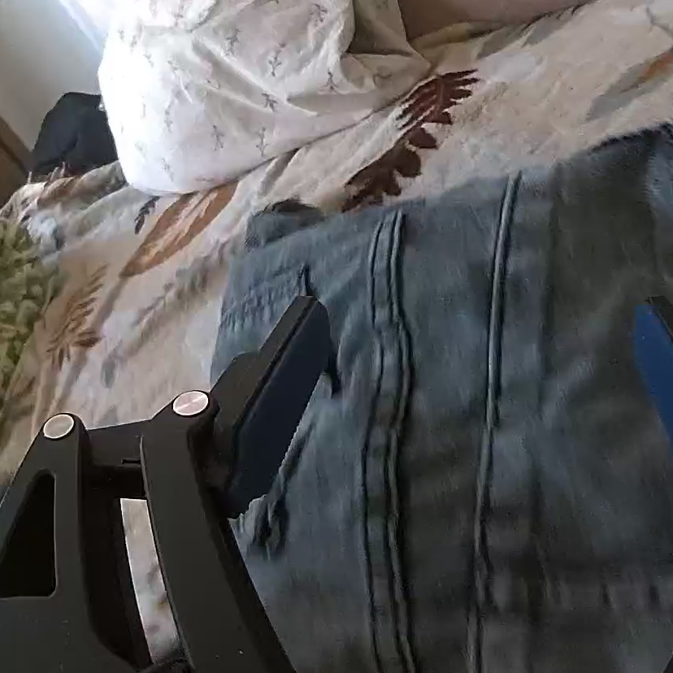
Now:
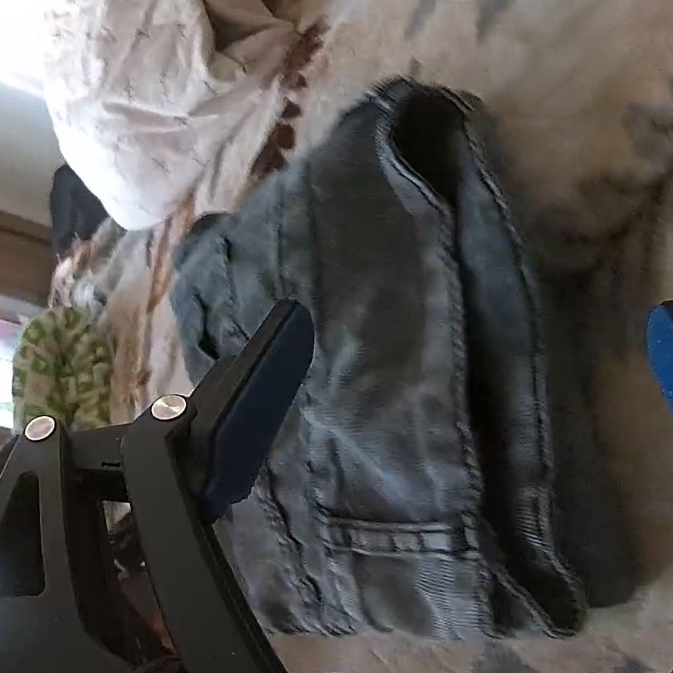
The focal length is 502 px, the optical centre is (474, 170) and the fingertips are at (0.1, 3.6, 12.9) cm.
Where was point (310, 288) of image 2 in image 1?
[539, 291]
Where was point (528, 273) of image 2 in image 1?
out of view
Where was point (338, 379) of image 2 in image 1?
[561, 400]
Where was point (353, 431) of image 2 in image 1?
[583, 462]
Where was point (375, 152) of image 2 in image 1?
[642, 179]
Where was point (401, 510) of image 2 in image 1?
[626, 556]
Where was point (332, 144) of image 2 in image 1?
[587, 159]
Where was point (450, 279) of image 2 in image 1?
out of view
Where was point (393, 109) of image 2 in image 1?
out of view
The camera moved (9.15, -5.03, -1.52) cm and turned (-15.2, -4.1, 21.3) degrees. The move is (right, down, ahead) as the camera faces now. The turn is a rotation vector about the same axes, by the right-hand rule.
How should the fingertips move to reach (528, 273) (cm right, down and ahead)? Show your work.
Same point in image 1: out of view, so can't triangulate
Depth ≈ 13.5 cm
Right of the camera = (x − centre x) × depth ÷ focal length = (528 − 474) × 13.5 ÷ 502 = 1.5 cm
Down from the camera = (y − centre y) × depth ÷ focal length = (273 − 170) × 13.5 ÷ 502 = 2.8 cm
From the fingertips = (right, down, depth) − fingertips = (1.5, 2.8, 13.5) − (0.1, 3.6, 12.9) = (1.4, -0.8, 0.6) cm
Would closing now pinch that exact spot? maybe
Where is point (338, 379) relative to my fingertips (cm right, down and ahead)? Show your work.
Same point in image 1: (561, 400)
Lens distortion: too large to triangulate
Depth ≈ 13.7 cm
Right of the camera ≈ -4.1 cm
Down from the camera ≈ 6.3 cm
From the fingertips = (right, down, depth) − fingertips = (-4.1, 6.3, 13.7) − (0.1, 3.6, 12.9) = (-4.2, 2.7, 0.8) cm
Would closing now pinch that exact spot? no
